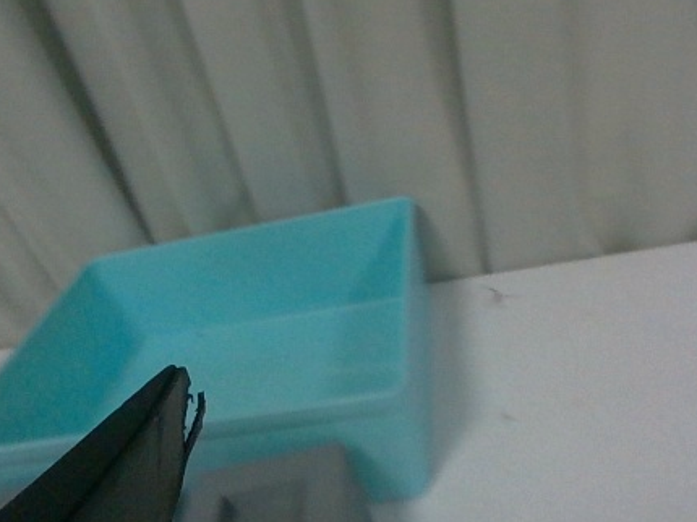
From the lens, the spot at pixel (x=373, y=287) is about 60.0 cm away.
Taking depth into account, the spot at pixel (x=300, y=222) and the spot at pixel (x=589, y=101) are 26.1 cm apart.
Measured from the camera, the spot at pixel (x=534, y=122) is 49.9 cm away.
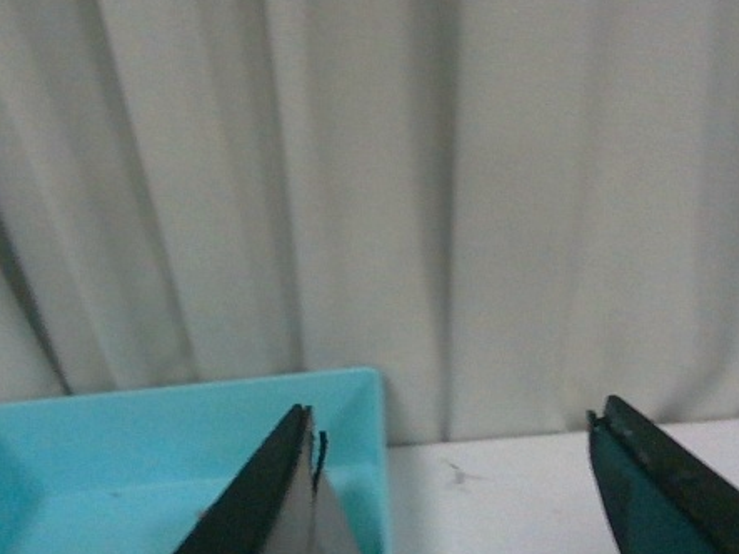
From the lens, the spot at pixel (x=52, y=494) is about 56.5 cm away.
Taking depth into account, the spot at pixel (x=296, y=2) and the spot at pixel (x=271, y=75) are 5.2 cm apart.
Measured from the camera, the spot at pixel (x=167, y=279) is 48.5 cm away.
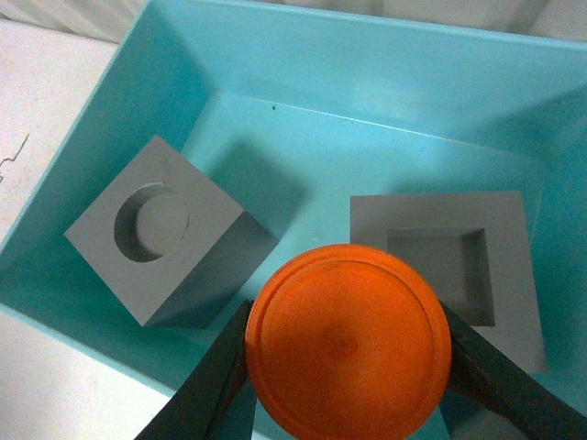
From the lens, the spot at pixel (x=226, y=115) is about 34.4 cm away.
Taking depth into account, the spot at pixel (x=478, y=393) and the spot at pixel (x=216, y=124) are 32.1 cm apart.
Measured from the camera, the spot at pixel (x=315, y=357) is 8.2 cm away.
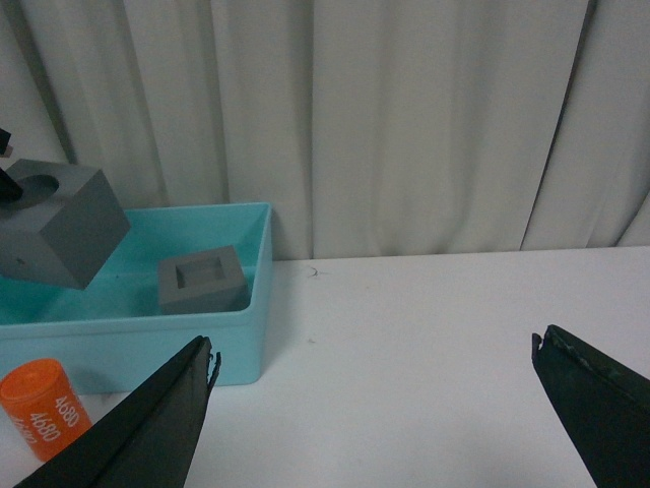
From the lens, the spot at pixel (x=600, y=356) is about 8.4 cm away.
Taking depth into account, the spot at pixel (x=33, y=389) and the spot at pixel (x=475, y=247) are 56.4 cm apart.
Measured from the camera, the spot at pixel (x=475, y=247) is 62.1 cm away.
